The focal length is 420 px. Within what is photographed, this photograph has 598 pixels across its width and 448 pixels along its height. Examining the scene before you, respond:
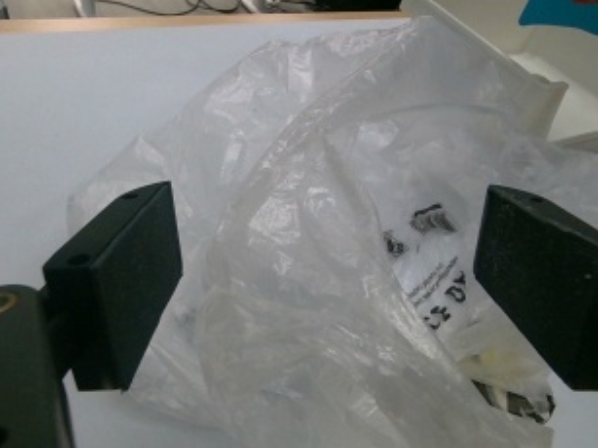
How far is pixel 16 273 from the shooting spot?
0.217 meters

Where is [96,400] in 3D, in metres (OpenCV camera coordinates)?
(-0.090, 0.079, 0.188)

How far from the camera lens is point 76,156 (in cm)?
27.9

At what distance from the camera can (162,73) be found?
1.201ft

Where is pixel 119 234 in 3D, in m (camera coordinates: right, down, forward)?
(-0.034, 0.002, 0.079)

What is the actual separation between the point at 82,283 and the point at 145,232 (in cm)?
2.1

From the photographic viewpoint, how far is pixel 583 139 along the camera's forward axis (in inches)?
17.22

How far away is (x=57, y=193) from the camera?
0.256 m

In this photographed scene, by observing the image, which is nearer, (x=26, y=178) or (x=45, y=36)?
(x=26, y=178)

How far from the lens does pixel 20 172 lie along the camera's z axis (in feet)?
0.851

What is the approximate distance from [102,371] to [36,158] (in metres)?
0.245

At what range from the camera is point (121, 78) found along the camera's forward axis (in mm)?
347

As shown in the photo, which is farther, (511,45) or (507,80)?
(511,45)

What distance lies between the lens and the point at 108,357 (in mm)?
75

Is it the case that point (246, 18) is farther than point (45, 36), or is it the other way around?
point (246, 18)

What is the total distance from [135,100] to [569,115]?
50.7 centimetres

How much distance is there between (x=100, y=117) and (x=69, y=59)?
0.084 metres
